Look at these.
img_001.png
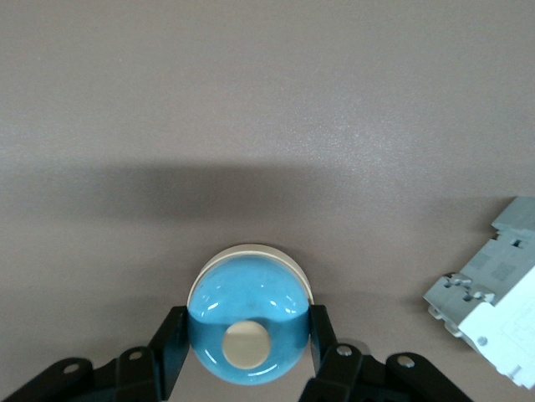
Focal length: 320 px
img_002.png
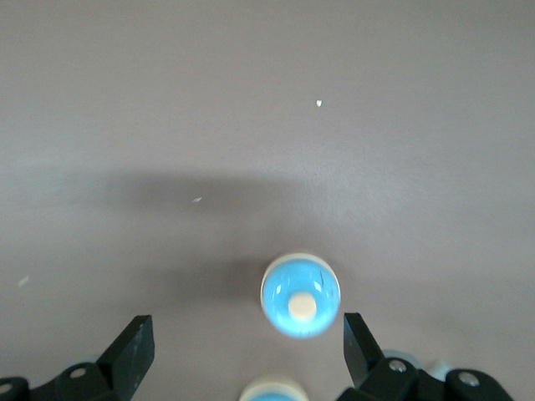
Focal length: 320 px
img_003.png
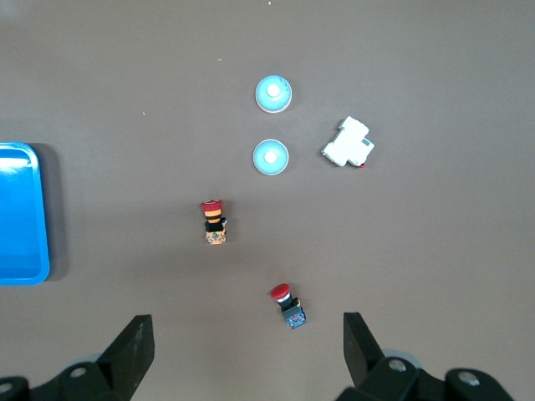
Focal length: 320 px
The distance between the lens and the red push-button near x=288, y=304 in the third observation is 598 mm.
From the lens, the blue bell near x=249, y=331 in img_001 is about 128 mm away.
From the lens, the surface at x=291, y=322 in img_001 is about 136 mm away.
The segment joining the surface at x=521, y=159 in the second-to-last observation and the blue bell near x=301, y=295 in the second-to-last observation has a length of 208 mm.
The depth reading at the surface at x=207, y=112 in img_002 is 267 mm.
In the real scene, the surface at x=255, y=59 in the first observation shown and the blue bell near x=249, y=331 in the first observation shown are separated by 124 mm, point to point.
